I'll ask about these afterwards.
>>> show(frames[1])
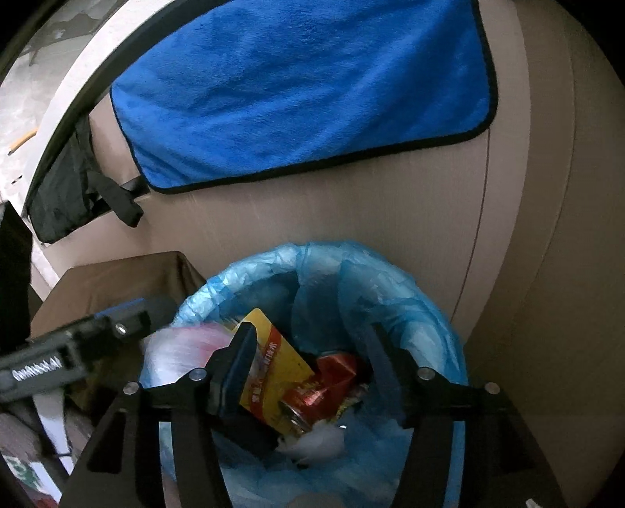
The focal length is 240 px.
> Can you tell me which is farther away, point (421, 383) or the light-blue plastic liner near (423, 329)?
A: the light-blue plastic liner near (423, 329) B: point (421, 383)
A
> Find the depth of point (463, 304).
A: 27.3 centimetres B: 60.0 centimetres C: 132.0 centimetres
A
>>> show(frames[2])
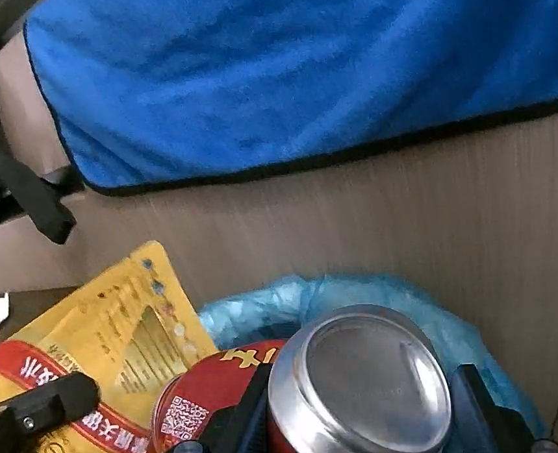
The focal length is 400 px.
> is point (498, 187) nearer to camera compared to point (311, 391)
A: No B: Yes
A
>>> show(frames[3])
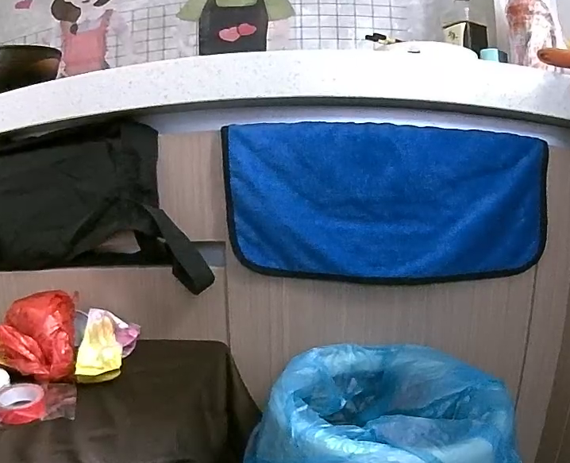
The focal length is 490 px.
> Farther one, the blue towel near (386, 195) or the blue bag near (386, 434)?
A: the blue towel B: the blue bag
A
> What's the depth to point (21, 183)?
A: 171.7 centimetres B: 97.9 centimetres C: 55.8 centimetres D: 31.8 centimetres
C
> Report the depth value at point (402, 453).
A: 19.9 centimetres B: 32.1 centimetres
B
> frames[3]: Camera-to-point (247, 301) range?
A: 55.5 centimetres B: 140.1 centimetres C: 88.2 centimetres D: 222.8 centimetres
A
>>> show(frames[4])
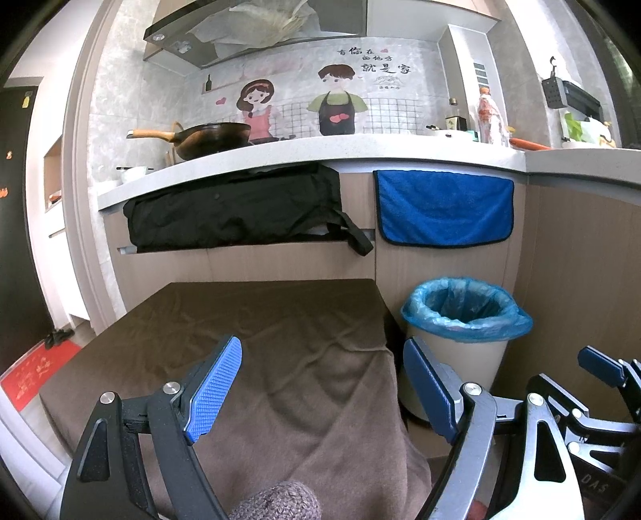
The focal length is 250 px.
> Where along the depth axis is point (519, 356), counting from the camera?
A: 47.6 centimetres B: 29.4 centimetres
A
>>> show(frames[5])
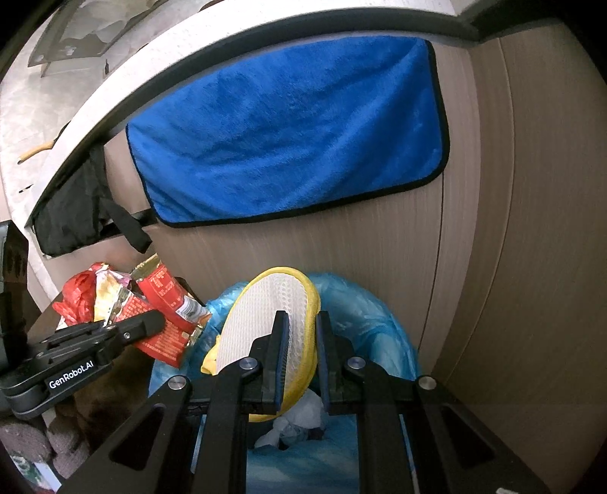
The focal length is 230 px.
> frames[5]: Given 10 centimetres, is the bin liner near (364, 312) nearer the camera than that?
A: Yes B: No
B
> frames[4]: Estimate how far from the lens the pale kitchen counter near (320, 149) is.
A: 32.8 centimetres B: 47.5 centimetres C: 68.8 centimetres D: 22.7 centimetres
B
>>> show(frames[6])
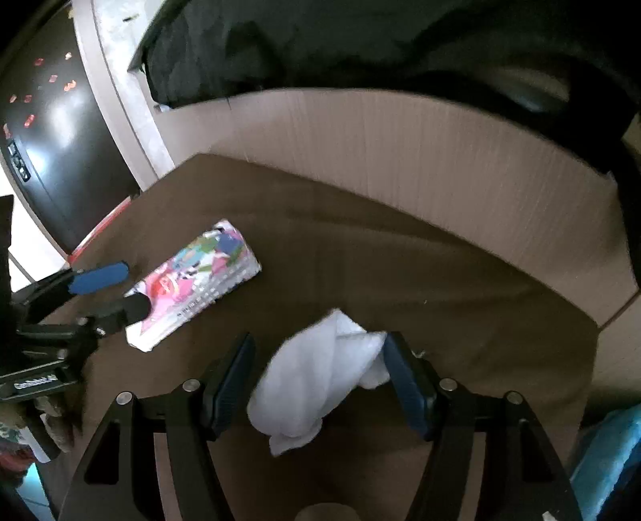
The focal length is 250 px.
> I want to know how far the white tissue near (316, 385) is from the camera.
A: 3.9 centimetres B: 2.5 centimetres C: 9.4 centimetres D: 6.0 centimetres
C
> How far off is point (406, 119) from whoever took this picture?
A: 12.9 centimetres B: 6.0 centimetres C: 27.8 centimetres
A
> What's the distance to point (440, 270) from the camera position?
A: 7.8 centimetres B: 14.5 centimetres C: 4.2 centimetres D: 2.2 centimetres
B
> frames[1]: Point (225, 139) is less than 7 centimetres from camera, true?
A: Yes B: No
B
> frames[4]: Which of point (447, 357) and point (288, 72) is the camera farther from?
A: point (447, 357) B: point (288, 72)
B
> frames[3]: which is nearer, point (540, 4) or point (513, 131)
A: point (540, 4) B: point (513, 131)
B
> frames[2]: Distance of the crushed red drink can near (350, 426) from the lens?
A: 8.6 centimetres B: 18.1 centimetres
A
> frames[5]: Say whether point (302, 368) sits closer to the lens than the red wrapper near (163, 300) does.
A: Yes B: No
A
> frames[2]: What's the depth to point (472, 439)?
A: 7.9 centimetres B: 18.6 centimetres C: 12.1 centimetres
A
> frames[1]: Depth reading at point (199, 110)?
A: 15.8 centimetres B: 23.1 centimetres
A
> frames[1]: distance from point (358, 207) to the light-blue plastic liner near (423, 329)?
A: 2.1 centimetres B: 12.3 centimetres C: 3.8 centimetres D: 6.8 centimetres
B
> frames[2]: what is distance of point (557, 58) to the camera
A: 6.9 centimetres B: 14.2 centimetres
B
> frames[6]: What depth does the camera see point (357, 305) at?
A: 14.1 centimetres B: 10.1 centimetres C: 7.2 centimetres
A
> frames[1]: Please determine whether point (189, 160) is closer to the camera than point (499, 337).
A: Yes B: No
A
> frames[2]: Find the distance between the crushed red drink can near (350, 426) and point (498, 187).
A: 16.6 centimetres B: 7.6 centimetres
A
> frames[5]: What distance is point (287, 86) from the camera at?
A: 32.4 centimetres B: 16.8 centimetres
B
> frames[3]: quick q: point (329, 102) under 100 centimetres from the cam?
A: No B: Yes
B
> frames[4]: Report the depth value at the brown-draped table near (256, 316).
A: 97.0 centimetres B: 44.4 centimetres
B
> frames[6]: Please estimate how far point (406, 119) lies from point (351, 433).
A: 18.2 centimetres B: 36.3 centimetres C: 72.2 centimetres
A
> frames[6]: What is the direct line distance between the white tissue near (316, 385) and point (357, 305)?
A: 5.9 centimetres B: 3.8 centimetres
A
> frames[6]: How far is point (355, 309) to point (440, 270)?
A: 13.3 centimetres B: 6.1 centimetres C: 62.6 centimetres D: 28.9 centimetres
B
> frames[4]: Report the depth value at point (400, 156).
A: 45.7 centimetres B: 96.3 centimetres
A
